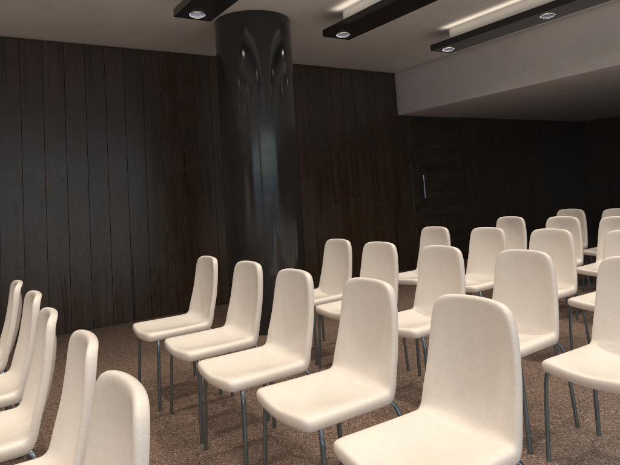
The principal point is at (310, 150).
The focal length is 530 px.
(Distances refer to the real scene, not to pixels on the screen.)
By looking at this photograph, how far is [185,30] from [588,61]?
4514mm

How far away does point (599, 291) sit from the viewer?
2.67 metres

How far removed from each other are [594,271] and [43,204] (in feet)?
17.7

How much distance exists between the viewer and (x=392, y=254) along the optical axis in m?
3.95

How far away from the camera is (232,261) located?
17.1ft

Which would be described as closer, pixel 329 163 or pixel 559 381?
pixel 559 381

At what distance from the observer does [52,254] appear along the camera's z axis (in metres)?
5.60

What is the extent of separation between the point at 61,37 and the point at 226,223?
2.70 meters

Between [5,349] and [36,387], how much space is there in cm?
91

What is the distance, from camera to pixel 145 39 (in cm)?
596

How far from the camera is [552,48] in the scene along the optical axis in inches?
250

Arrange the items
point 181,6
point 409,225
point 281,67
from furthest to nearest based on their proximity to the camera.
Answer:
1. point 409,225
2. point 281,67
3. point 181,6

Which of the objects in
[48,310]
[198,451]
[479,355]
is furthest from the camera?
[198,451]

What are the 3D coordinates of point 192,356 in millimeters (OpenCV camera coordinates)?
(-647, 1137, 2932)

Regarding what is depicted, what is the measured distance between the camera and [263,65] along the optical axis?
17.2 feet

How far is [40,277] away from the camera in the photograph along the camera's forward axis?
5.51 meters

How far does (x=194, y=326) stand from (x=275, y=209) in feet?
5.71

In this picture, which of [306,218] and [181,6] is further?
[306,218]

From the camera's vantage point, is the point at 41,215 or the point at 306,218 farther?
the point at 306,218

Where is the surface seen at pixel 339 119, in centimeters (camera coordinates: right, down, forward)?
(45, -46, 791)

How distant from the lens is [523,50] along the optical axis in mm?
6680

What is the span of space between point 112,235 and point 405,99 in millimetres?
4816

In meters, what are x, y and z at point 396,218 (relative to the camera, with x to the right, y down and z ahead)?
(1.35, 1.06, 8.33)
